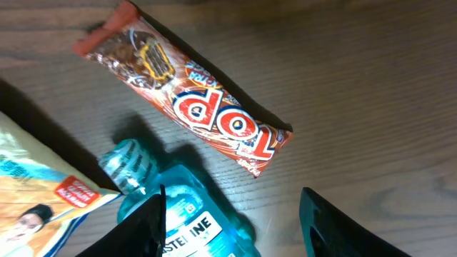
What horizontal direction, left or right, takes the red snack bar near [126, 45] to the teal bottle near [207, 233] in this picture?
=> right
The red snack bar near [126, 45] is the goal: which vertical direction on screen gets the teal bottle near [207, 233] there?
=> up
